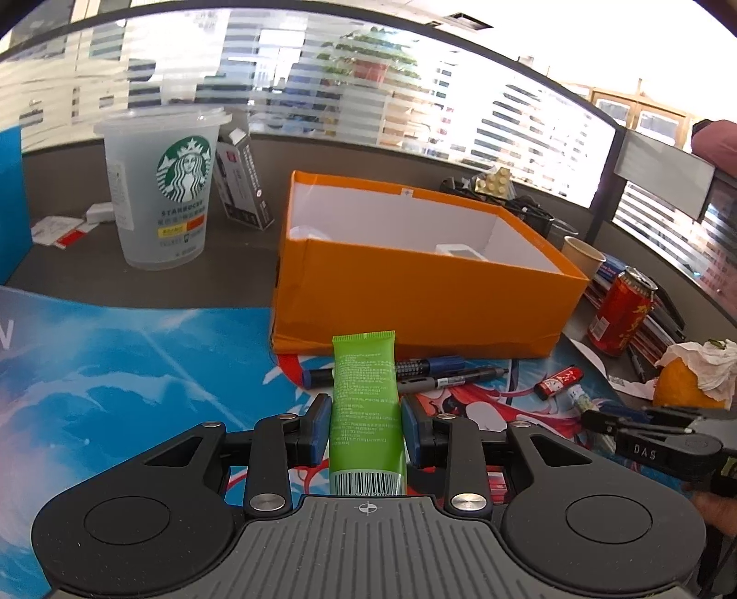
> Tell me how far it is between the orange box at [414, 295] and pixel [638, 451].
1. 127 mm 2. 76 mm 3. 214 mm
3.
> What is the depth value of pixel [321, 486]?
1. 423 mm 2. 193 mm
2.
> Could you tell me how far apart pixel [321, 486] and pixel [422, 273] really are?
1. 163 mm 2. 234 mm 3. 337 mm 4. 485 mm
1.
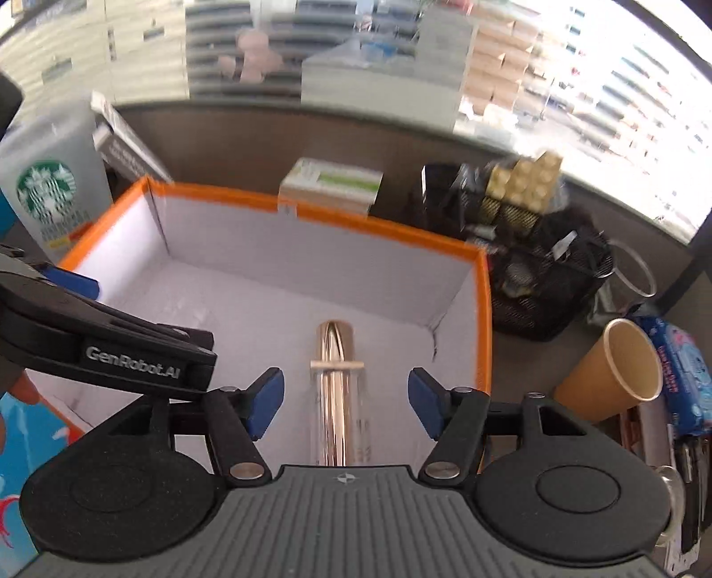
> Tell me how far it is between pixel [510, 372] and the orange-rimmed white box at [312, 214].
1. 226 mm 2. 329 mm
1.
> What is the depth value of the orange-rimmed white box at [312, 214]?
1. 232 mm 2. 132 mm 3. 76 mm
1.
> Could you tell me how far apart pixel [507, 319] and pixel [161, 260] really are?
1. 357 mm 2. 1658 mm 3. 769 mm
1.
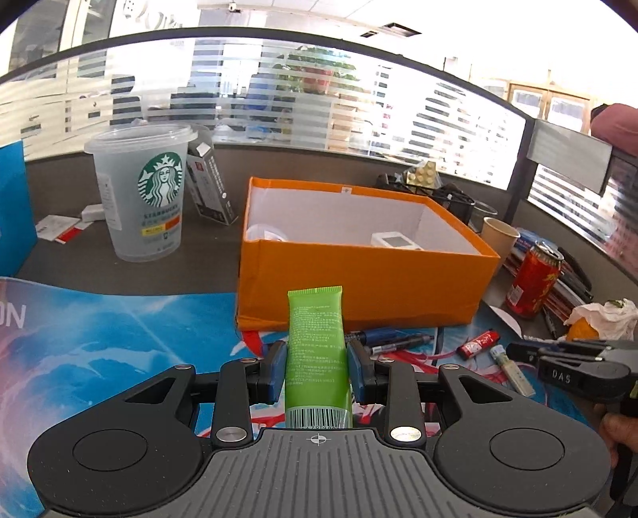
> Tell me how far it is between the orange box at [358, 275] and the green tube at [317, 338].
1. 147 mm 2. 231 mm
1.
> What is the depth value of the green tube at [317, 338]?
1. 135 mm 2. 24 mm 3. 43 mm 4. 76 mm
1.
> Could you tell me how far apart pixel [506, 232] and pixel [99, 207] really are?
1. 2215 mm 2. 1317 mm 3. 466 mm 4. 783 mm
4.
